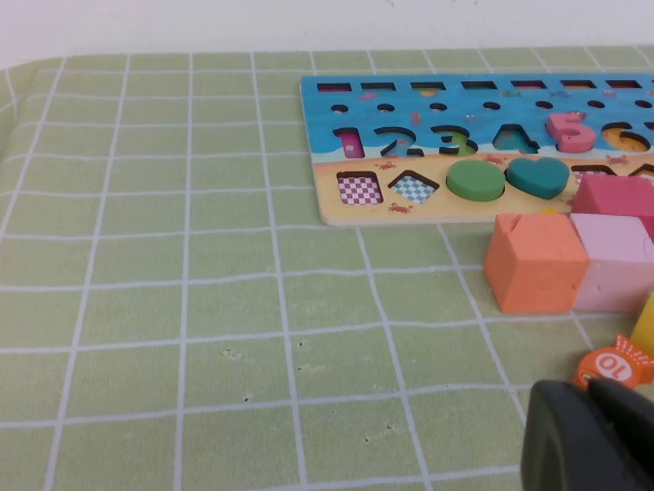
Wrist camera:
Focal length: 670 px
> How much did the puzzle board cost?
The photo doesn't show what it cost, so I can't tell.
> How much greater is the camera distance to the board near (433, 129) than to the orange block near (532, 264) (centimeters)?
~15.7 centimeters
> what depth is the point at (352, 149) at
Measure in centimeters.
~44.7 centimeters
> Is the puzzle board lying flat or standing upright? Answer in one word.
Flat
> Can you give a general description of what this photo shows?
A green tiled surface with pale grout lines fills most of the view, and much of it is bare. Toward the upper right lies a colorful children's puzzle board with number and shape cutouts, with several colored blocks and a small orange piece near it. A dark gripper part pokes in at the lower right corner.
